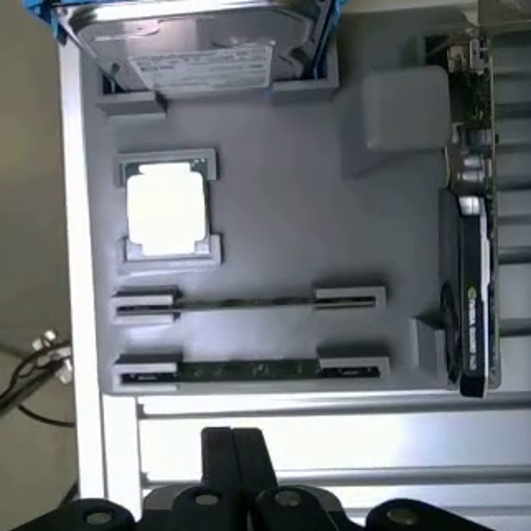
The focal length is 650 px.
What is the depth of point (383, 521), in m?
0.10
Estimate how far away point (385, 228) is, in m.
0.35
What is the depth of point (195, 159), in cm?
35.7
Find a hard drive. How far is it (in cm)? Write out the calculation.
Location: (188, 20)
Edges: (54, 26), (341, 5)
Size in the image = √((341 − 54)² + (26 − 5)²) = 288 px
Real size ≈ 10.8 cm
Depth = focal length × real size ÷ size in the image = 650 × 10.8 ÷ 288 = 24.4 cm
